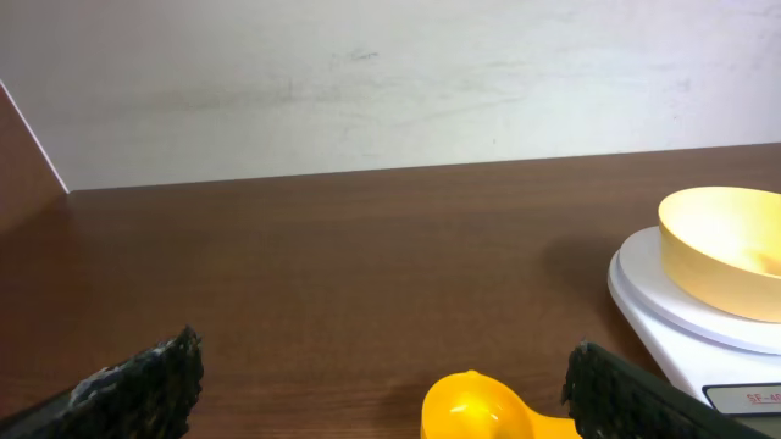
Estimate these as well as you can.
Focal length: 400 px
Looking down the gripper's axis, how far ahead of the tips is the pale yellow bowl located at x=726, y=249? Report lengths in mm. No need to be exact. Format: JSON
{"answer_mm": 204}

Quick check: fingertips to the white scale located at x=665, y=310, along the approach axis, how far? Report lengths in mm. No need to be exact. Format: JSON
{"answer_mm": 152}

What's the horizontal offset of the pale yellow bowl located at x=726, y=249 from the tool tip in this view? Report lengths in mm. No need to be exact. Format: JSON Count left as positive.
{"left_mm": -271}

